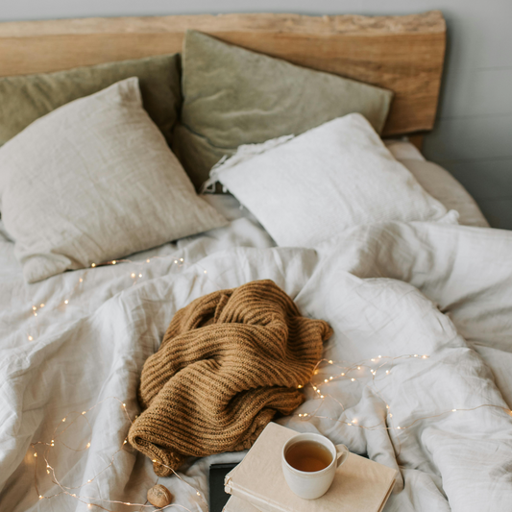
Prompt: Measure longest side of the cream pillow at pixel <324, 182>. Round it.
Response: About 55 cm

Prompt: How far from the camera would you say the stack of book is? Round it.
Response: About 100 cm

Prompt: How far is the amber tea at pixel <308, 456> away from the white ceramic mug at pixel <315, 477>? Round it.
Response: About 5 cm

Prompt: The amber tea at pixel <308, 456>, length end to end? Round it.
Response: About 7 cm

